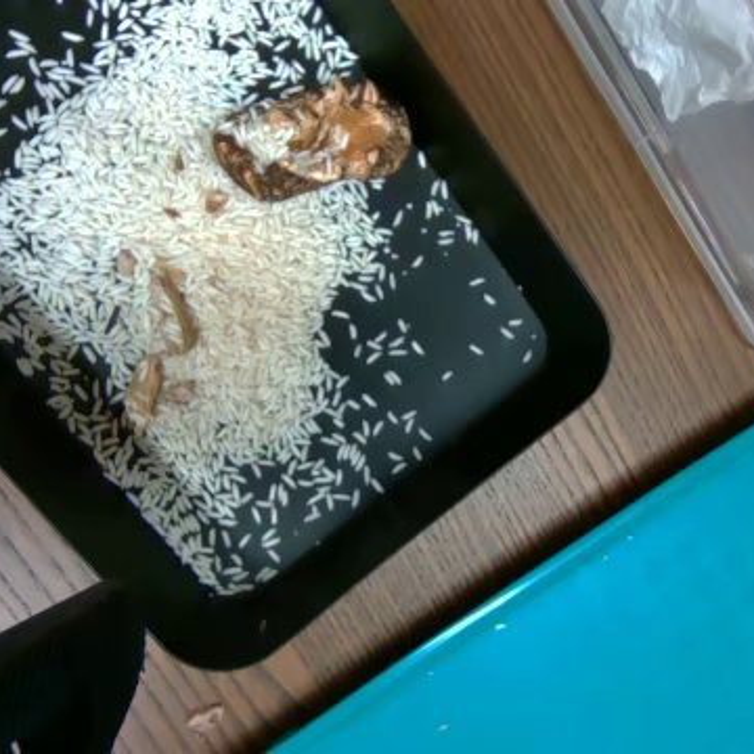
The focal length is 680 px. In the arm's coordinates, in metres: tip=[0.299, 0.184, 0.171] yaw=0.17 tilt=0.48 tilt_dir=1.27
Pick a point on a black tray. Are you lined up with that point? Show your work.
Black tray: at (223, 631)
Where the gripper would land: (365, 451)
Gap right in the picture: about -0.051 m
Gap up in the picture: about -0.061 m
Picture right, in the arm's axes = (cos(yaw), sin(yaw)) = (cos(0.17), sin(0.17)) = (0.986, 0.169)
Picture up, in the arm's axes = (-sin(yaw), cos(yaw)) = (-0.169, 0.986)
Move = gap right * picture right + gap up * picture up = -0.051 * (0.986, 0.169) + (-0.061) * (-0.169, 0.986) = (-0.040, -0.069) m
Target = tip + move = (0.299, 0.184) + (-0.040, -0.069) = (0.259, 0.115) m
Length of the move = sqrt((-0.040)^2 + (-0.069)^2) = 0.080 m
Lined up (within 0.02 m)? 0.080 >= 0.02, so no
